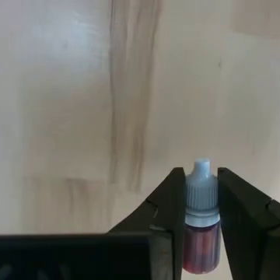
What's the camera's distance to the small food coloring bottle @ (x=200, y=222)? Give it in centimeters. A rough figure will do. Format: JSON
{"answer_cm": 10}
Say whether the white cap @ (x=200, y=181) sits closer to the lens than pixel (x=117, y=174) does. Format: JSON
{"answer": true}
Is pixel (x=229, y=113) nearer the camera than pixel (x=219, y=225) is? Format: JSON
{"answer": false}
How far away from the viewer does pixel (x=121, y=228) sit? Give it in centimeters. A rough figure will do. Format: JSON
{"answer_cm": 6}
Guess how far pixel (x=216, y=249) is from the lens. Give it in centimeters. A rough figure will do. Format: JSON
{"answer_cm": 10}
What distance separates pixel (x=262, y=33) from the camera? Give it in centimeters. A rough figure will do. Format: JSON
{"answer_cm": 11}
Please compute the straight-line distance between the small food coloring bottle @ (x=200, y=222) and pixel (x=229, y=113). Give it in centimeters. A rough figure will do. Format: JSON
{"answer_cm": 6}
